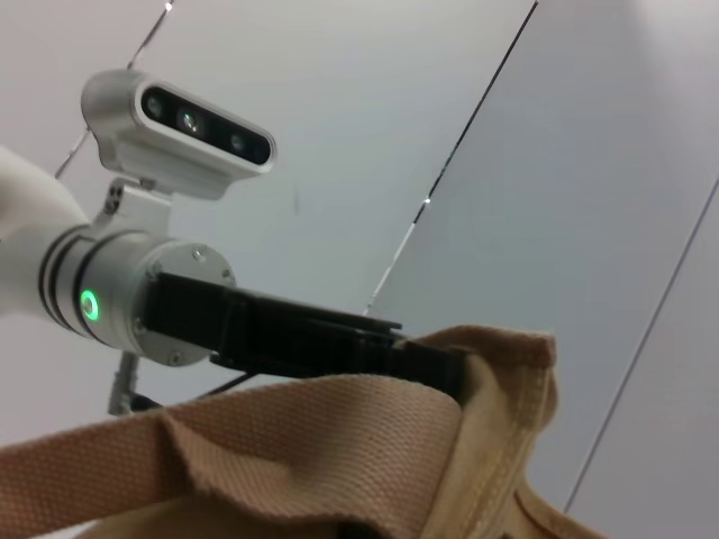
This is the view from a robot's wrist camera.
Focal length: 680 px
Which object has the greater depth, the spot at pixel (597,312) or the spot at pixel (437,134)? The spot at pixel (437,134).
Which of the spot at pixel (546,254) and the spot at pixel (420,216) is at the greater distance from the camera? The spot at pixel (420,216).
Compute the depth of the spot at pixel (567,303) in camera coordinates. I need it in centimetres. ~67.3 centimeters.
